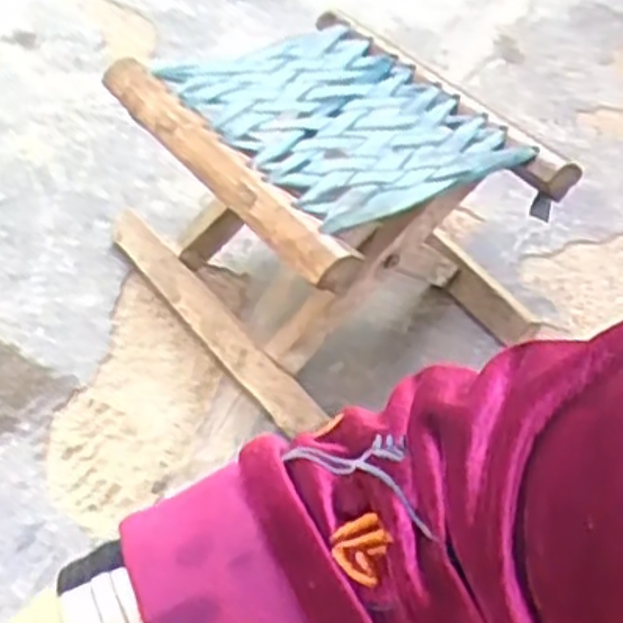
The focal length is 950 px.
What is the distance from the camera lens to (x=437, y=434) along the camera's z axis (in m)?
0.227

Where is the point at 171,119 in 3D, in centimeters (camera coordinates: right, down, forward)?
(-10.0, -13.7, 69.4)

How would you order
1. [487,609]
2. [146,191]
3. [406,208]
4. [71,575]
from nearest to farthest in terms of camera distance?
1. [487,609]
2. [71,575]
3. [406,208]
4. [146,191]

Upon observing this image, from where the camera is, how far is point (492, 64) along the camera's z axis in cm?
119.8

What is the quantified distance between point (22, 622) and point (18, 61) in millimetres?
937

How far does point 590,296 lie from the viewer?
0.861 meters

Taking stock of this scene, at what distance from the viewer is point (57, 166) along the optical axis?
924mm

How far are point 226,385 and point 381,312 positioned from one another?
0.168 meters

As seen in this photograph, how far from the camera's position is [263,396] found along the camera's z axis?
70.1cm

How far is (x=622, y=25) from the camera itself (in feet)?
4.450

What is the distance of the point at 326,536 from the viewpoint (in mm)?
229

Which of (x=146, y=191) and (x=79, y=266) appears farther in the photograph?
(x=146, y=191)

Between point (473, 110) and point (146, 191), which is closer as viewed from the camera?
point (473, 110)

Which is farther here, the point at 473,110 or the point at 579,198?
the point at 579,198

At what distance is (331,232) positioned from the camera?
0.603m

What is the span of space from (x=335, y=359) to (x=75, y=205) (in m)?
0.300

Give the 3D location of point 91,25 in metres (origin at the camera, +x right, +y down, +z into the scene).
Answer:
(-0.254, -0.330, 1.129)

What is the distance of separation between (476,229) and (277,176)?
12.36 inches

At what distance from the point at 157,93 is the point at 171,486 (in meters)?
0.289

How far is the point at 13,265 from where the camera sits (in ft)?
2.664

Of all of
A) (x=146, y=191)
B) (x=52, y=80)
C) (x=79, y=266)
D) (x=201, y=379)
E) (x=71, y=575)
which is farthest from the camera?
(x=52, y=80)

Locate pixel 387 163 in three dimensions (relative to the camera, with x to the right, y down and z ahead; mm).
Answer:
(54, -105, 682)

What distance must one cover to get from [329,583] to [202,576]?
0.032m
